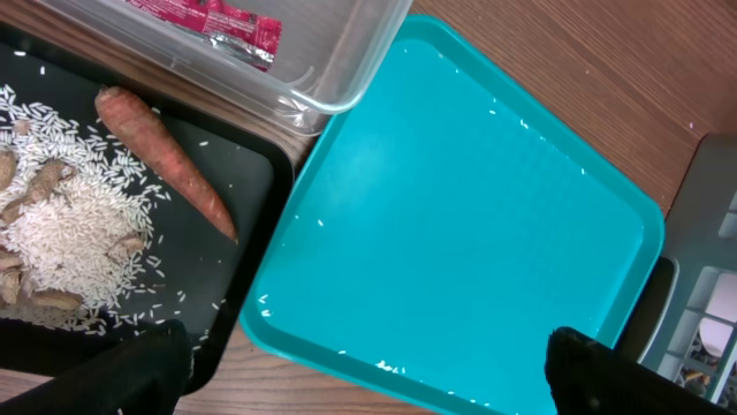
What planar move lines the claw up with the carrot near (131,121), no forward motion, in centimetres?
15.0 centimetres left / 1.9 centimetres up
For alignment with the black tray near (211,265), what lateral step should the arm take, in centimetres?
12.1 centimetres left
How much more forward travel do the fingers need to be level with the carrot near (131,121), in centimetres?
16.3 centimetres
The black tray: how far in front of the fingers, along the direction the hand points, in centimetres?
16.5 centimetres
